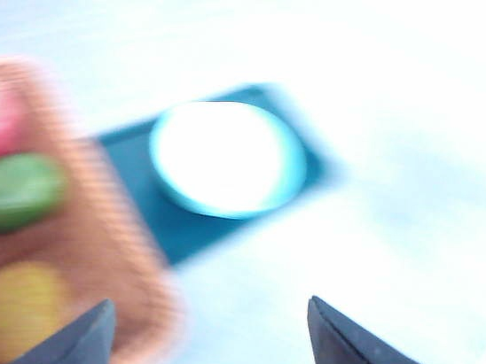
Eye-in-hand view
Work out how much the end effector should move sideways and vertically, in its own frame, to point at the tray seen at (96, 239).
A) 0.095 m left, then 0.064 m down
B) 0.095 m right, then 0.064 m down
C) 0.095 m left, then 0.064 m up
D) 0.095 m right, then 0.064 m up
A
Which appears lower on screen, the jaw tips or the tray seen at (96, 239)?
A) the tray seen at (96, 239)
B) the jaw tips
B
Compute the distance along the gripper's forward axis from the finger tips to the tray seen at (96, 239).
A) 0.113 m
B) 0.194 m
B
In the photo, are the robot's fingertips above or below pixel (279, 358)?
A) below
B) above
B
